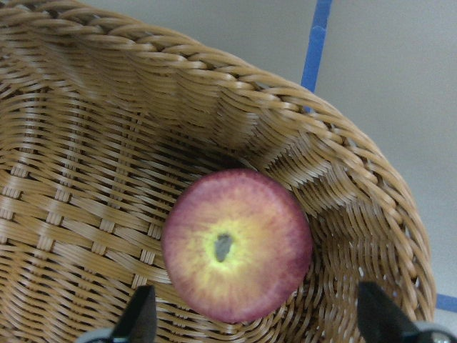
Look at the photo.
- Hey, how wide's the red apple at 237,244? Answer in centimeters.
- Around 7.5 cm across.
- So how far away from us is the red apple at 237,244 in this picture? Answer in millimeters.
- Estimated at 163 mm.
